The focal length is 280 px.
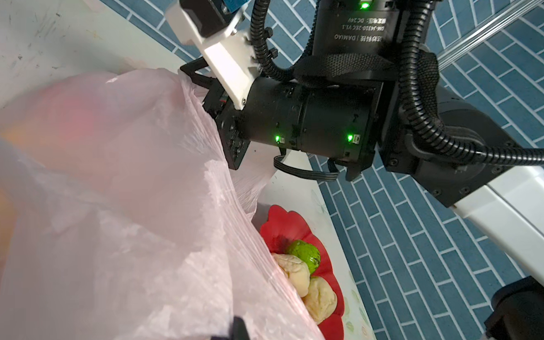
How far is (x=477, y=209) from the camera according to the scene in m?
0.226

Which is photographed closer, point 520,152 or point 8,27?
point 520,152

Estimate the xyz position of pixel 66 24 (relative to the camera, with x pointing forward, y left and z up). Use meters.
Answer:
(0.418, 0.348, 0.230)

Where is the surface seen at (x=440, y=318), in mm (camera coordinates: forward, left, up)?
(783, -414, -350)

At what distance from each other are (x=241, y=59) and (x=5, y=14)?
38.4 centimetres

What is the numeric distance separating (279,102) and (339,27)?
64 mm

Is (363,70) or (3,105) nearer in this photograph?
(363,70)

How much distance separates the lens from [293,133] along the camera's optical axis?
224mm

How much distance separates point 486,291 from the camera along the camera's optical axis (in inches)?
29.54

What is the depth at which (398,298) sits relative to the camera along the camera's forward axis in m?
0.847

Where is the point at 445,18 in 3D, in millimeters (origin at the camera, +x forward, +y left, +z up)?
(864, -469, 393)

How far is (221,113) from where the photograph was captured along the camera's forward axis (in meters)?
0.240

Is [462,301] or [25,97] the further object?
[462,301]

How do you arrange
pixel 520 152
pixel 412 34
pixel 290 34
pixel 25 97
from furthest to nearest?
pixel 290 34 → pixel 25 97 → pixel 520 152 → pixel 412 34

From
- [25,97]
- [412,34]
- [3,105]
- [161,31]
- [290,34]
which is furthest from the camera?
[290,34]

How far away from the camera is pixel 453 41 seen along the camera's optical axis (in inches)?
36.94

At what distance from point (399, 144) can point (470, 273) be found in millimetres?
741

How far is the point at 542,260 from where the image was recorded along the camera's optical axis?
0.240 meters

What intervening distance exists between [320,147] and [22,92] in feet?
1.213

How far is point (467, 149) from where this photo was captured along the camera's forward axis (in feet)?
0.636

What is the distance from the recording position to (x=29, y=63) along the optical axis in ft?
1.086

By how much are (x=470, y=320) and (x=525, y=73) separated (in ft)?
1.986

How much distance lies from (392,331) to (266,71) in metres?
0.845
